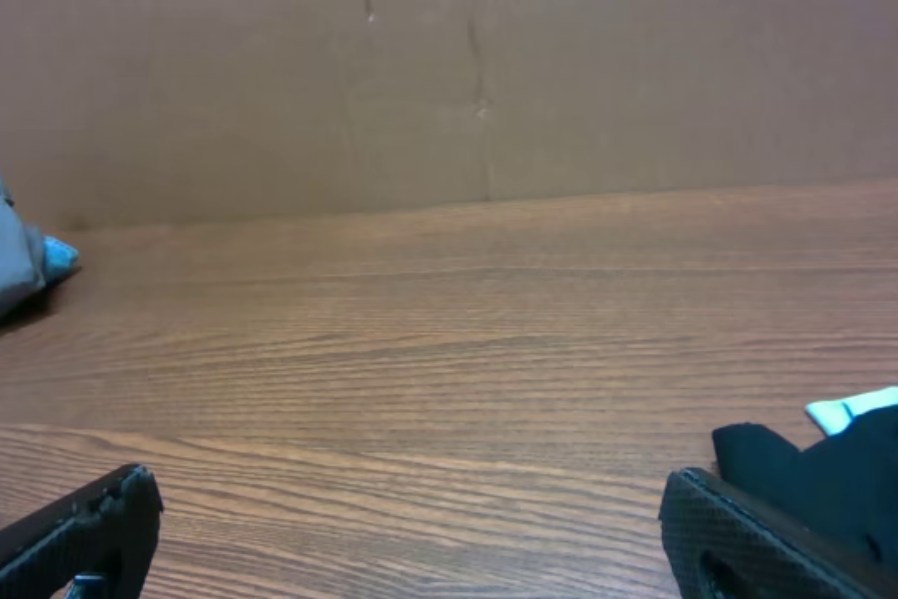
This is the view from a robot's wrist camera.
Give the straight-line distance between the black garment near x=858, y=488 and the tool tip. 25.2 cm
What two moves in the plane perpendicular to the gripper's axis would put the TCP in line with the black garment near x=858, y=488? right: 20.0 cm, down: 10.5 cm
